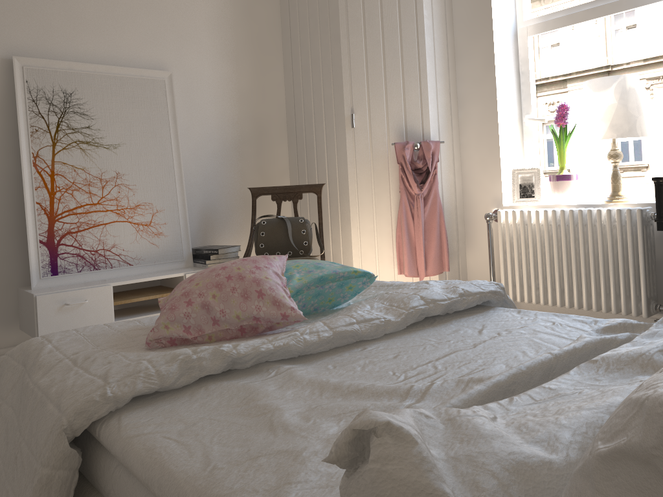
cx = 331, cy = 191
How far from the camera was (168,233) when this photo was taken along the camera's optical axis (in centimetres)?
325

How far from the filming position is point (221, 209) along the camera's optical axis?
11.9 ft

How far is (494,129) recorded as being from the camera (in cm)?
346

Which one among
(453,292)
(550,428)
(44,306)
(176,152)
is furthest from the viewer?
(176,152)

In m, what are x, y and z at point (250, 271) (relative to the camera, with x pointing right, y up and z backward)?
(-0.20, -0.20, -1.41)

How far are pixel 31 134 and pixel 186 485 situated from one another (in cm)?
261

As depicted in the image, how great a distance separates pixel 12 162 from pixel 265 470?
8.78 ft

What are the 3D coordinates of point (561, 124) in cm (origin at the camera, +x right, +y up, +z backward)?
(130, 38, -324)

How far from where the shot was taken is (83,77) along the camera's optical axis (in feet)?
10.1

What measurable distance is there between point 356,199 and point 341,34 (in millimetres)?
1021

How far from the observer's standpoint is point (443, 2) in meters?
3.62

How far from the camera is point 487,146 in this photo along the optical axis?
3.51 metres

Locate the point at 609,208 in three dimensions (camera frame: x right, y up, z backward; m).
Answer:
(1.37, -0.09, -2.81)

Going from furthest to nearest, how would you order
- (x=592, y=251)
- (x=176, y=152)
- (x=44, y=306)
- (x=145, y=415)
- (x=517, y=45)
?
(x=517, y=45)
(x=176, y=152)
(x=592, y=251)
(x=44, y=306)
(x=145, y=415)

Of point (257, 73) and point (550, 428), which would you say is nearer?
point (550, 428)

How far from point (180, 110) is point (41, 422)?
2.69m

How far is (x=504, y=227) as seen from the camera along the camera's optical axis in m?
3.30

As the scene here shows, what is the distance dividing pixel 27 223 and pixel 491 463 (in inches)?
110

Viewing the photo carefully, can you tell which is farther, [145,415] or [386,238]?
[386,238]

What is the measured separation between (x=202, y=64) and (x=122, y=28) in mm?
519

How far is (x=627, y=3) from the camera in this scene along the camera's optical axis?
10.1ft

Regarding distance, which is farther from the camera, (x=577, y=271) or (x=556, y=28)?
(x=556, y=28)

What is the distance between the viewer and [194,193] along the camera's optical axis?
3.51m
